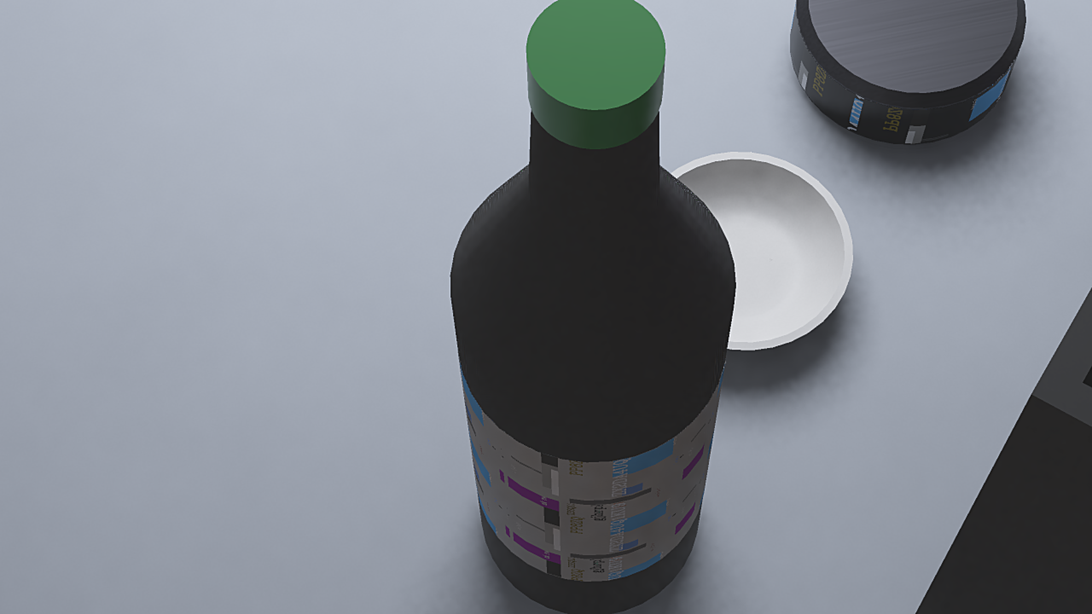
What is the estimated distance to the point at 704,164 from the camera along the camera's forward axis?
746 mm

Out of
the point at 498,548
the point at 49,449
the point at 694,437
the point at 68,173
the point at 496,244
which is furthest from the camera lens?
the point at 68,173

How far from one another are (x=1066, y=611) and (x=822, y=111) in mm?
248

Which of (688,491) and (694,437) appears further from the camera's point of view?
(688,491)

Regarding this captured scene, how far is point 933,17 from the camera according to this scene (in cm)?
75.1

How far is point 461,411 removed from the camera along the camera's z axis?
72.7 cm

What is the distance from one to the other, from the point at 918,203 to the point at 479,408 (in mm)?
257

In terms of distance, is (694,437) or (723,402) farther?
(723,402)

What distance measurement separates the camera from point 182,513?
28.03 inches

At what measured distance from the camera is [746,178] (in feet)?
2.463

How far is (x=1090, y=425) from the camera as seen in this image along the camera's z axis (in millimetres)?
486

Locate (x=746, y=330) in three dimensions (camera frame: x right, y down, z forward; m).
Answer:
(0.072, 0.008, 0.731)

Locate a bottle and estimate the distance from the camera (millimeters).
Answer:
(592, 327), 505 millimeters

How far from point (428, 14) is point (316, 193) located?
8.8cm

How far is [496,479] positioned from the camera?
60.9cm

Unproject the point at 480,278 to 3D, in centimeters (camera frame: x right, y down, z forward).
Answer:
(-1.7, -0.7, 52.2)

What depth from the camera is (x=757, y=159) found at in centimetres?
74.6
